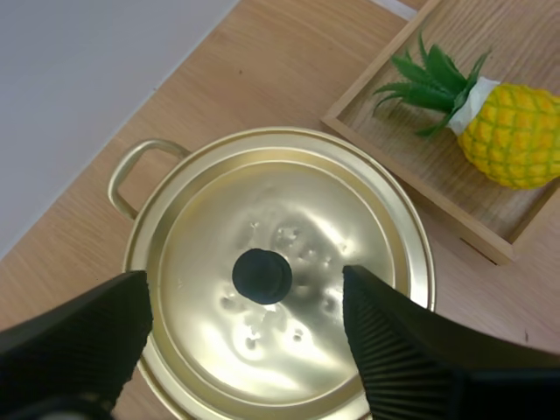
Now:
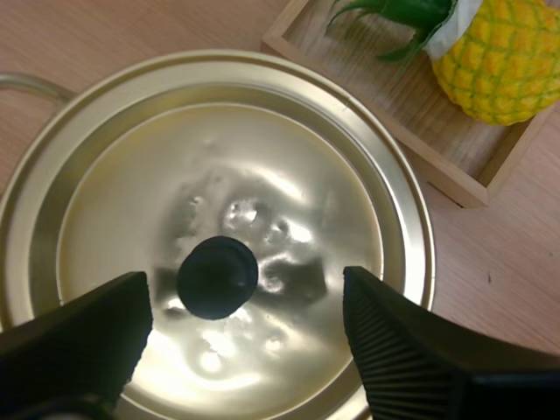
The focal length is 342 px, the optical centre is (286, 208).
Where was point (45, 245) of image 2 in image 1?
[156, 247]
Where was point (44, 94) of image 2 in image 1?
[169, 155]
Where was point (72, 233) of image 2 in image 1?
[173, 241]
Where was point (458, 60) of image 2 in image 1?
[473, 135]
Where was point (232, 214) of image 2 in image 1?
[278, 236]
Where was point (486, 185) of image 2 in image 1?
[511, 243]
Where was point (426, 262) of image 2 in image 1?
[429, 291]
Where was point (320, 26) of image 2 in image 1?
[369, 110]
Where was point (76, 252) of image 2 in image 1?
[173, 254]
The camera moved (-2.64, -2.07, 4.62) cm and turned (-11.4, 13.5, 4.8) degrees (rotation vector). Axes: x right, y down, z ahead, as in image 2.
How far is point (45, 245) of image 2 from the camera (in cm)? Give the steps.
Match in image 1: (156, 247)
Lens distortion: small
With the camera's turn undone = (156, 247) rotated by (11.4, -13.5, -4.8) degrees = (55, 195)
Parallax in y = 195 - 245 = -50 px
Pixels from centre = 195 - 208 = -13 px
Depth = (focal length * move down - pixels from centre * move ahead) / parallax = (342 * (-2.07) - (-13) * 4.62) / (-50) = (-707.94 - (-60.06)) / (-50) = -647.88 / (-50) = 13.0 cm
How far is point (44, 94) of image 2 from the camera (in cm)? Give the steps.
Match in image 1: (169, 155)
Lens distortion: small
With the camera's turn undone = (169, 155) rotated by (11.4, -13.5, -4.8) degrees = (51, 86)
Parallax in y = 86 - 94 = -8 px, too small to triangulate
Estimated depth ≈ 19.7 cm
